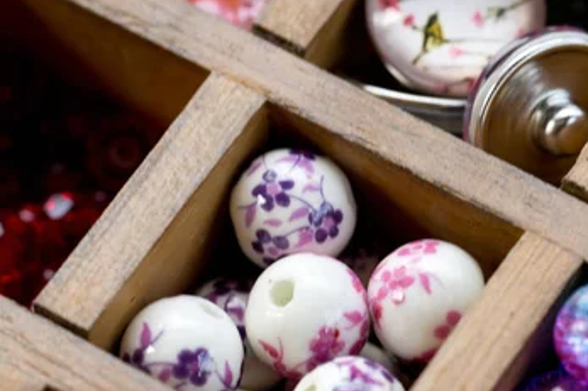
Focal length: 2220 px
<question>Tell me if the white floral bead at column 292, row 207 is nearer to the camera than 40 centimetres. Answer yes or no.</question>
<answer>yes</answer>
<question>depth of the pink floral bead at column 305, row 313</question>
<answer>20.6 centimetres</answer>
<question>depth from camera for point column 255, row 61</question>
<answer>21.6 centimetres</answer>
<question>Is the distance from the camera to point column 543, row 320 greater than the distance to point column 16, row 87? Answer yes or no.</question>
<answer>no</answer>
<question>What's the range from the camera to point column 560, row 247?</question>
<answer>20.5 centimetres</answer>
